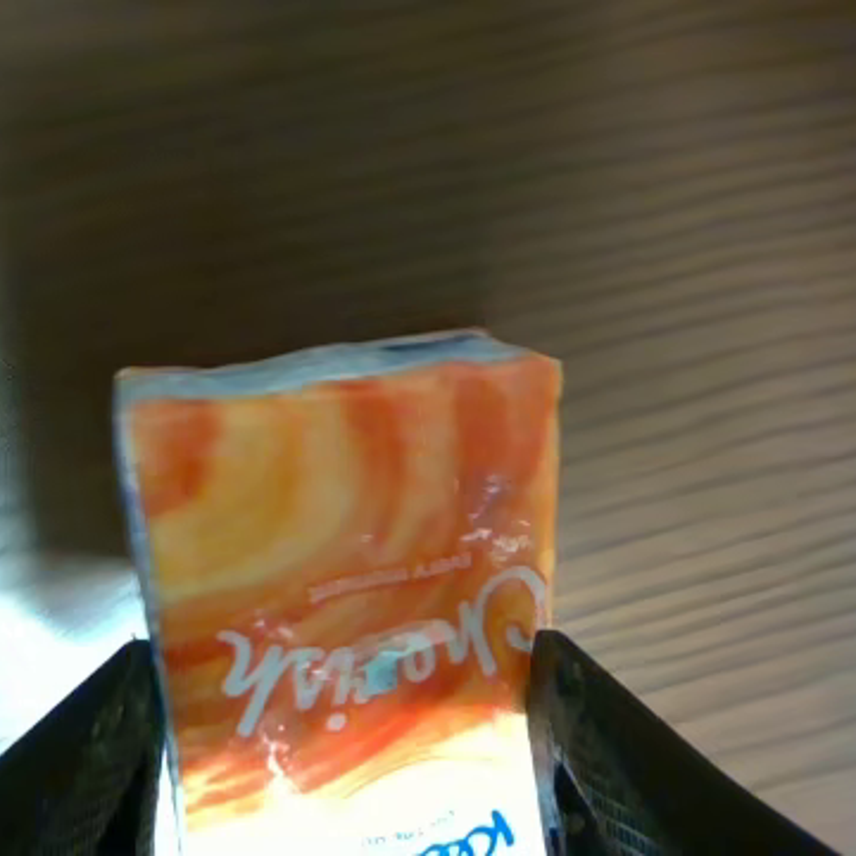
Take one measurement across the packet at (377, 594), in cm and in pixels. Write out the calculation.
Actual size ≈ 4.8 cm
Endpoints: (146, 594), (548, 594)
Size in pixels = 548 − 146 = 402 px
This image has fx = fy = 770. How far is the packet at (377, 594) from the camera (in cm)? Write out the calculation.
Depth = focal length × actual size ÷ size in pixels = 770 × 4.8 ÷ 402 = 9.2 cm
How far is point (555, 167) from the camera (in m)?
0.110
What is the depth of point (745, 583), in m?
0.132
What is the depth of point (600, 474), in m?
0.123
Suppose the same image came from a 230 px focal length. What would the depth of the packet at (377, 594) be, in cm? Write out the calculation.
Depth = focal length × actual size ÷ size in pixels = 230 × 4.8 ÷ 402 = 2.7 cm
